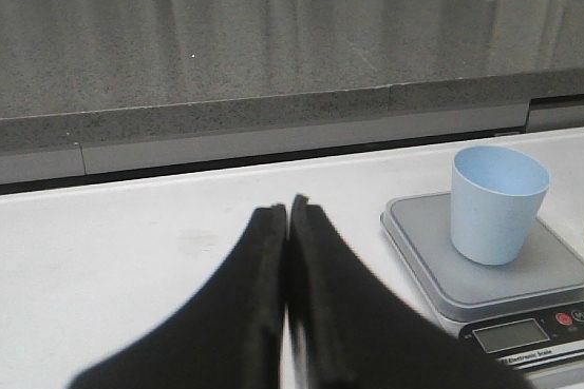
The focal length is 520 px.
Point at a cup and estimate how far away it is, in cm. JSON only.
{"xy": [497, 203], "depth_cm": 40.5}
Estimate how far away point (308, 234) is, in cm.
10.5
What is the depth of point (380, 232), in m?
0.544
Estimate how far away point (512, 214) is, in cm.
40.8
